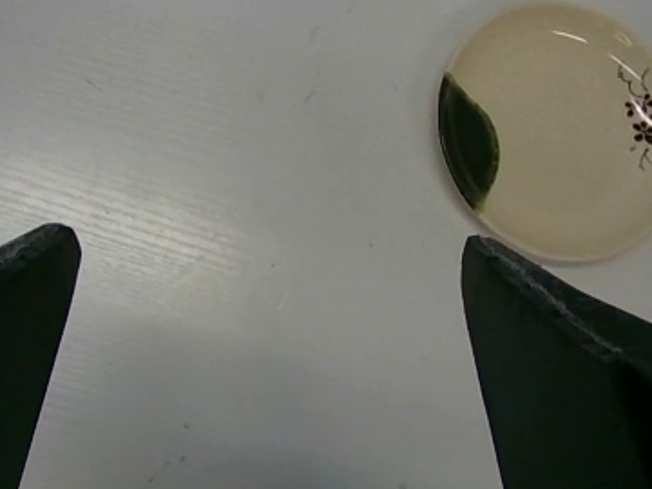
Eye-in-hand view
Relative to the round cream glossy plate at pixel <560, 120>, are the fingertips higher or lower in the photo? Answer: lower
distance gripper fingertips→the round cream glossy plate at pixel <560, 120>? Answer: 12.0 in
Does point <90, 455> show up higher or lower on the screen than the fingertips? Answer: lower
